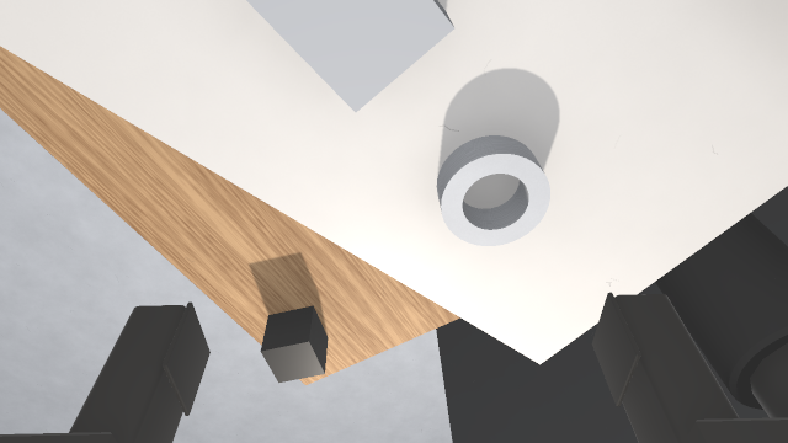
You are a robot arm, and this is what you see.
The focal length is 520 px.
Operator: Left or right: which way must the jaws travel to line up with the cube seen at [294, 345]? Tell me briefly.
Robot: Easy: left.
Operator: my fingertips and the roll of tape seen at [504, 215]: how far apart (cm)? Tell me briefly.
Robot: About 16.0 cm straight-line.
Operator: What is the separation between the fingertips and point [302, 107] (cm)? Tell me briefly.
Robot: That's about 14.9 cm.
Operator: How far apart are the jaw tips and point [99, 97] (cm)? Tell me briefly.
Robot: roughly 19.2 cm
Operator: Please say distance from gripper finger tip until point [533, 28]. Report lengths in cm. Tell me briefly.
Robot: Estimated at 16.0 cm.
